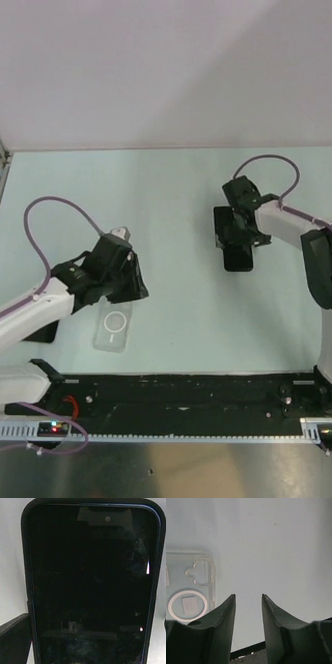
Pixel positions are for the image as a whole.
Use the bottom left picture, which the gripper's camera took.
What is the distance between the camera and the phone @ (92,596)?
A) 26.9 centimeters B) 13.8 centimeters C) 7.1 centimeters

B) 13.8 centimeters

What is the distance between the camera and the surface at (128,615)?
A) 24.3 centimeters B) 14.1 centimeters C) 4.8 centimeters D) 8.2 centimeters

B) 14.1 centimeters

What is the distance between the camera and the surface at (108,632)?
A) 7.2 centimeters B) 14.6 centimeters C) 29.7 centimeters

B) 14.6 centimeters

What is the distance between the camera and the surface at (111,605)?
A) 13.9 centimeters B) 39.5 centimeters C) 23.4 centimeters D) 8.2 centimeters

A) 13.9 centimeters

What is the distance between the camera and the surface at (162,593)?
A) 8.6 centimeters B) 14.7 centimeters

B) 14.7 centimeters

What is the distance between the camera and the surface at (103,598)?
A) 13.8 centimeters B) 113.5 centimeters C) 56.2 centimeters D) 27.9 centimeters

A) 13.8 centimeters

